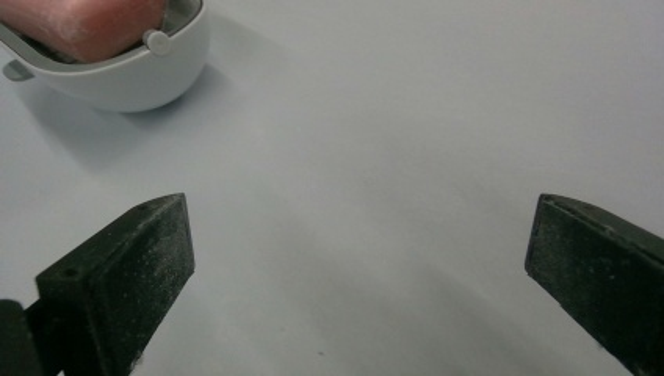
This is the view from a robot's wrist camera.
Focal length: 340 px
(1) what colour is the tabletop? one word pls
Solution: White
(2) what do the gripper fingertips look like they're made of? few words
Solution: Dark rubber or plastic
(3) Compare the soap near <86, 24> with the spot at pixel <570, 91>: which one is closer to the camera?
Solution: The soap near <86, 24>.
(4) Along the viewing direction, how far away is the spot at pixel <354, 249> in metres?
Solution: Approximately 0.133 m.
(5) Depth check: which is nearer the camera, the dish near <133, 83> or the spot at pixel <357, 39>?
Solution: The dish near <133, 83>.
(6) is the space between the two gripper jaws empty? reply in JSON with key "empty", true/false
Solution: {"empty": true}
